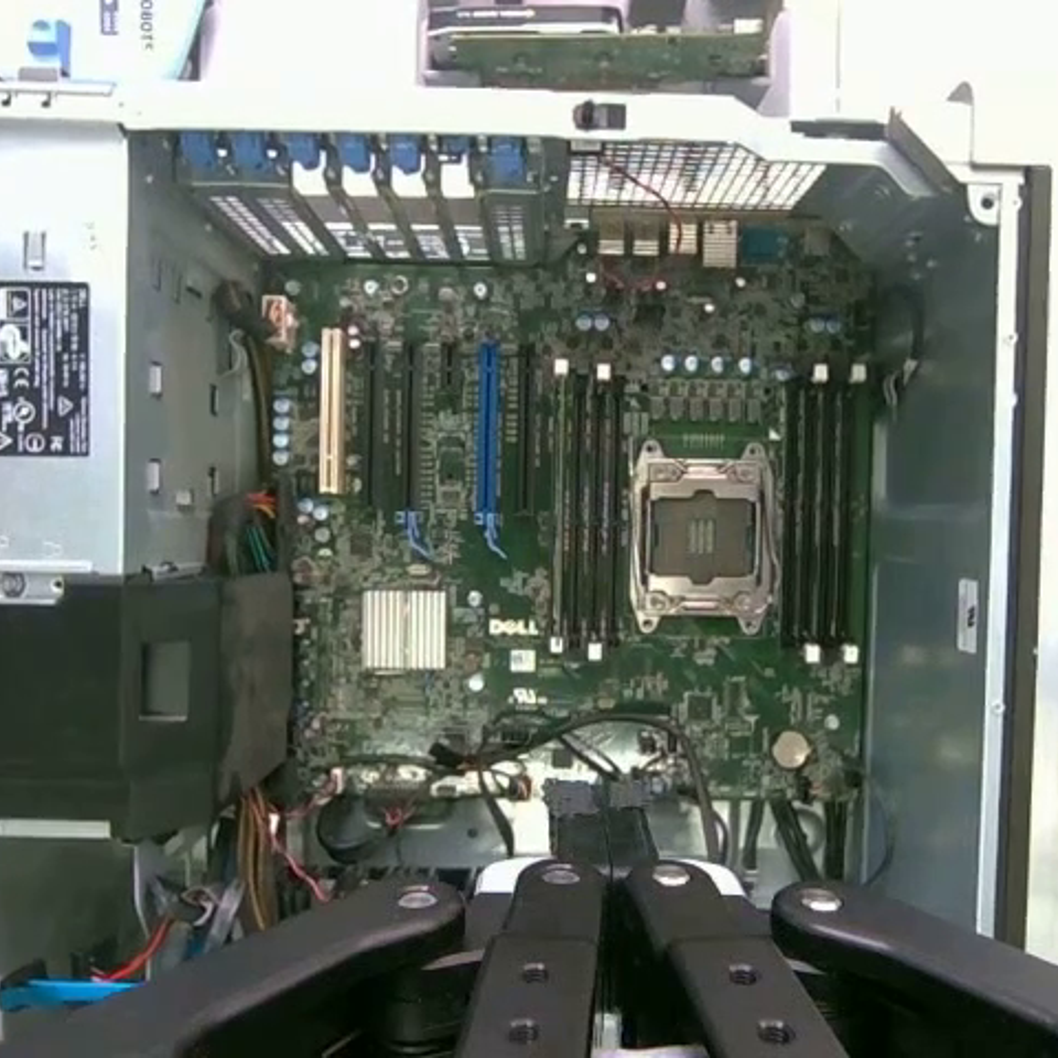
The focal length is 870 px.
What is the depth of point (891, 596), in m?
0.449
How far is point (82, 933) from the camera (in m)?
0.374
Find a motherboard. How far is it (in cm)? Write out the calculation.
Location: (578, 474)
Edges: (290, 533), (866, 503)
Size in the image = √((866 - 290)² + (533 - 503)²) = 577 px
Real size ≈ 31.5 cm
Distance = focal length × real size / size in the image = 870 × 31.5 / 577 = 47.5 cm
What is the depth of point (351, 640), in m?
0.472
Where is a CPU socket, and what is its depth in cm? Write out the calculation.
Location: (702, 512)
Edges: (703, 615), (707, 458)
Size in the image = √((707 - 703)² + (615 - 458)²) = 157 px
Real size ≈ 8.5 cm
Distance = focal length × real size / size in the image = 870 × 8.5 / 157 = 47.1 cm
